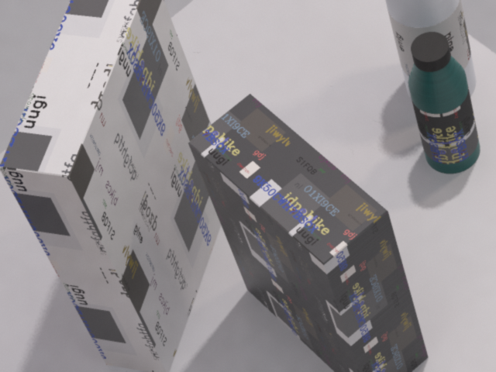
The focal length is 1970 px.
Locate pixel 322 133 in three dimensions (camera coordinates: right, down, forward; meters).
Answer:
(0.064, -0.045, 1.693)

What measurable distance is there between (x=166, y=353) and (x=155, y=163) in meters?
0.168

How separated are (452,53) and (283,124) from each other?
0.785 feet

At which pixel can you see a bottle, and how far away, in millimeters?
[442,105], 1565 millimeters

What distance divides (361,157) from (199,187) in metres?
0.154

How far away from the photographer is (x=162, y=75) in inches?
58.93

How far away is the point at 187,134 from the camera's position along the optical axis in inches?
61.45

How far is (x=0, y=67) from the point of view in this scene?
2994 millimetres

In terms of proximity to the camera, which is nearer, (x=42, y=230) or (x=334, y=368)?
(x=42, y=230)

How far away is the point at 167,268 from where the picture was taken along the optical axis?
1556mm

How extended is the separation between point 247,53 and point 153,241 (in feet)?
0.973

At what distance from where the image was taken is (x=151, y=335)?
154.3 centimetres

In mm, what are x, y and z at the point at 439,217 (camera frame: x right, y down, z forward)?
(158, 26, 1619)

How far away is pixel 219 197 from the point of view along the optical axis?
148.3 cm

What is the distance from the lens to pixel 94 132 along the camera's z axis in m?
1.391

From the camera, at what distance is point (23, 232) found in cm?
170.1

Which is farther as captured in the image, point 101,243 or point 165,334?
point 165,334

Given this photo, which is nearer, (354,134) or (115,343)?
(115,343)
